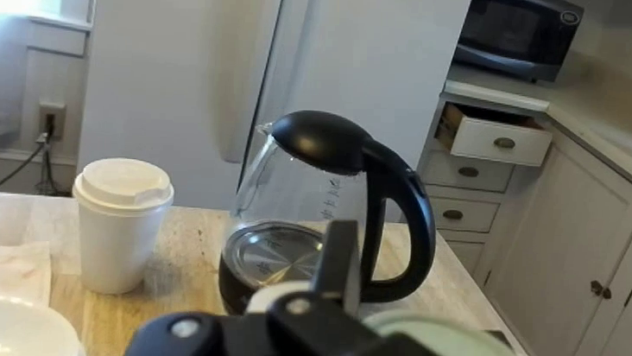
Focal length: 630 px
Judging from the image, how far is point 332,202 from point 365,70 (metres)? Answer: 1.05 meters or so.
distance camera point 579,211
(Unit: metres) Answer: Roughly 1.92 meters from the viewpoint.
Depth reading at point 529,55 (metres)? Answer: 2.27 meters.
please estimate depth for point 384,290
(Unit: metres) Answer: It's about 0.68 meters away.
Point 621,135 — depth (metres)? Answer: 1.98 meters or so.
